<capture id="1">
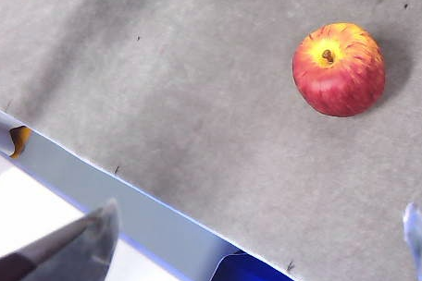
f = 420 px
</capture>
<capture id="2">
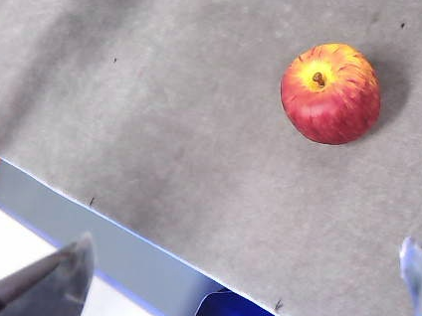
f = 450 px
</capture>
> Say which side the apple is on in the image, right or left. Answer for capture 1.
right
